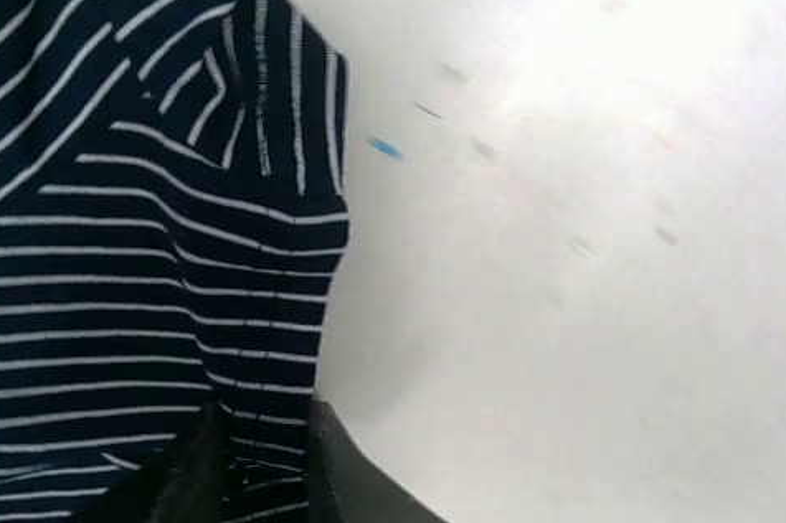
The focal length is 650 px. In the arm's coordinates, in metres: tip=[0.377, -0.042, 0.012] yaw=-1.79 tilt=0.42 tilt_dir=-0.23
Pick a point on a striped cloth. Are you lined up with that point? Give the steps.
Striped cloth: at (58, 215)
Spot straight below the gripper: (270, 410)
Offset right in the picture ≈ -0.041 m
Offset up in the picture ≈ 0.047 m
Picture right, in the arm's axes = (cos(yaw), sin(yaw)) = (cos(-1.79), sin(-1.79)) = (-0.217, -0.976)
Picture up, in the arm's axes = (-sin(yaw), cos(yaw)) = (0.976, -0.217)
Move = offset right × picture right + offset up × picture up = -0.041 × (-0.217, -0.976) + 0.047 × (0.976, -0.217) = (0.055, 0.030) m
New position = tip + move = (0.377, -0.042) + (0.055, 0.030) = (0.432, -0.012) m
Length of the move = √(0.055² + 0.030²) = 0.063 m
Lined up (within 0.02 m)? 0.063 ≥ 0.02, so no
